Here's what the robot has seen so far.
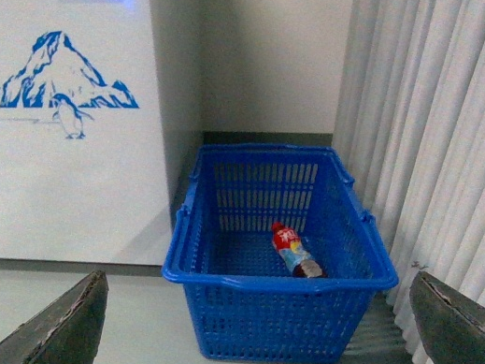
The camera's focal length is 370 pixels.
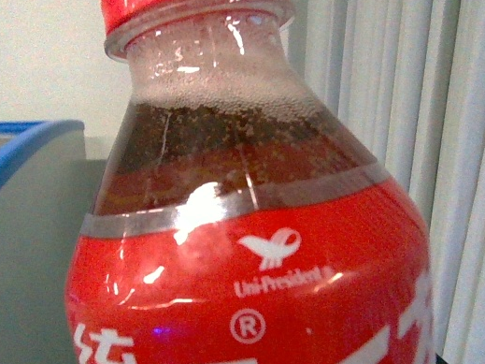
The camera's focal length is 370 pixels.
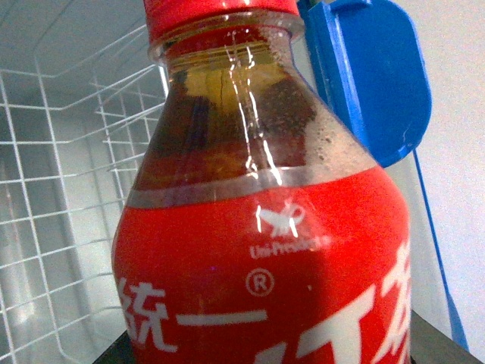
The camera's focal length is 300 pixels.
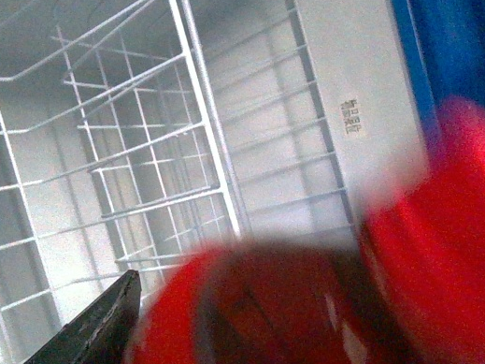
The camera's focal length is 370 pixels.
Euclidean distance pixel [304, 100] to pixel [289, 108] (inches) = 0.7
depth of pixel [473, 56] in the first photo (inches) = 19.3
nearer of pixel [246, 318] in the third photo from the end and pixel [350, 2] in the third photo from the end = pixel [246, 318] in the third photo from the end
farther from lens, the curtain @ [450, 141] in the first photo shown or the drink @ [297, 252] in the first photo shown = drink
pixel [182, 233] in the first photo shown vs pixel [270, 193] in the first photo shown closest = pixel [182, 233] in the first photo shown
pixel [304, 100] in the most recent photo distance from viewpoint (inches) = 16.0
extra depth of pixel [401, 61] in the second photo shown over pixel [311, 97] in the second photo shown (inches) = 16.1
